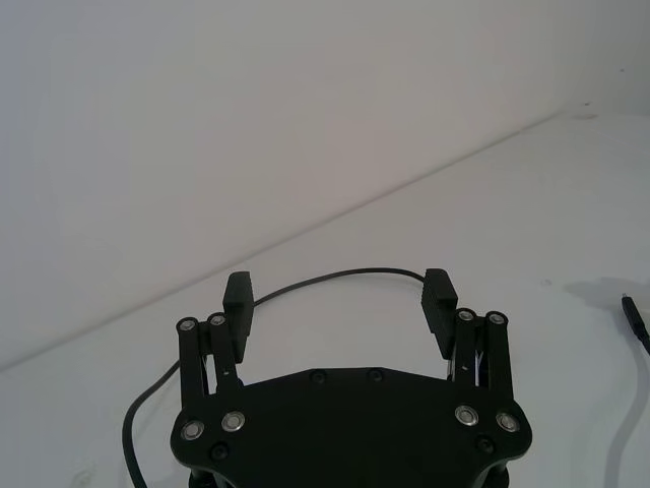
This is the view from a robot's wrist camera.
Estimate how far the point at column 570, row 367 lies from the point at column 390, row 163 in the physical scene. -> 36 cm
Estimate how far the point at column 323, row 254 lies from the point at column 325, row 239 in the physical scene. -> 3 cm
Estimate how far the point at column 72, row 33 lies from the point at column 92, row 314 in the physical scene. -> 27 cm
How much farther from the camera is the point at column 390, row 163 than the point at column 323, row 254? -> 11 cm
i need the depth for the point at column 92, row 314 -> 42 cm
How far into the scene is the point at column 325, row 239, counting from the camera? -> 47 cm
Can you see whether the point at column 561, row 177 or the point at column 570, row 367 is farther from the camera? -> the point at column 561, row 177
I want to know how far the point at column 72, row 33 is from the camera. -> 32 cm
